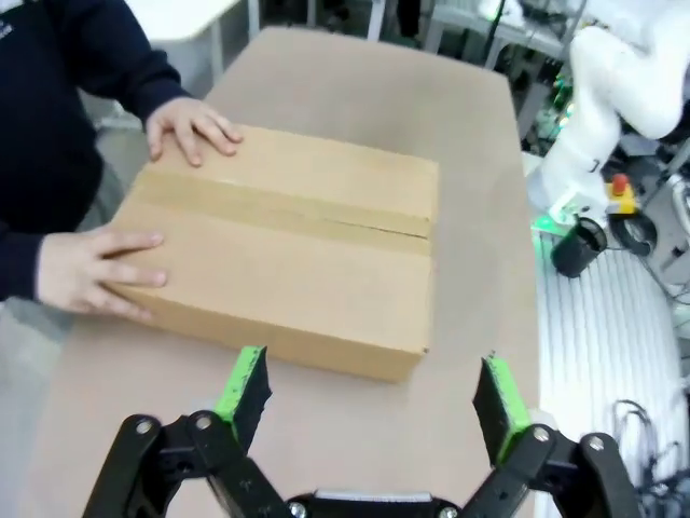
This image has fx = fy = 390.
The range from the camera to the point at (149, 218) is 38.9 centimeters.
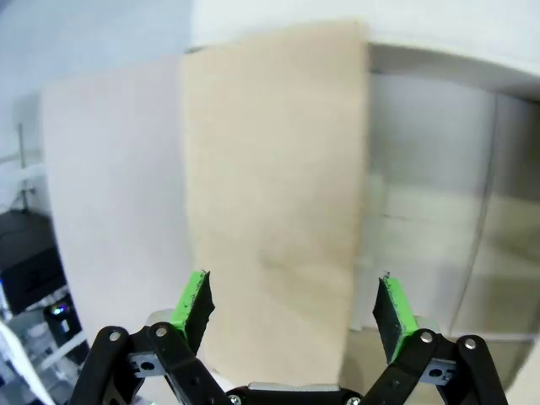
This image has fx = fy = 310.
The range from the camera to the point at (194, 362) is 8.4 centimeters.
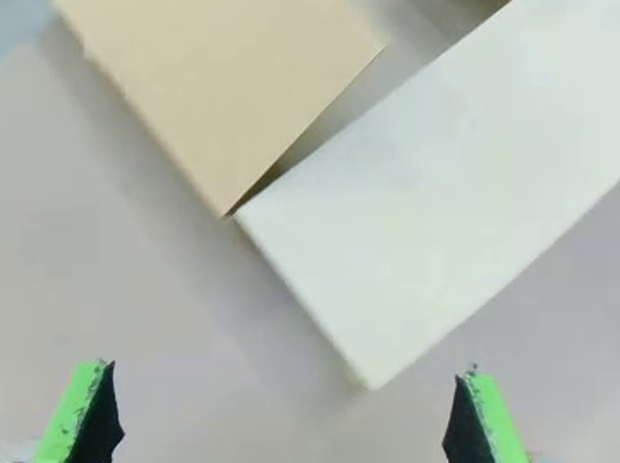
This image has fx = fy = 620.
The range from the camera to the point at (155, 347) is 42.3 centimeters.
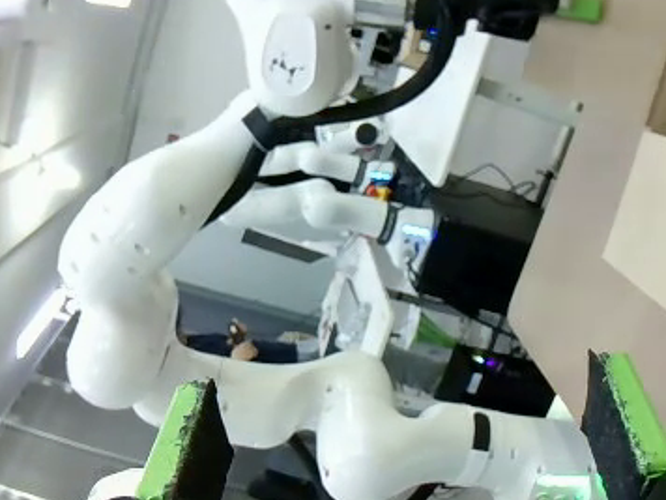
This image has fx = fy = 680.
The range from the camera to the point at (489, 201) is 218.6 centimeters.
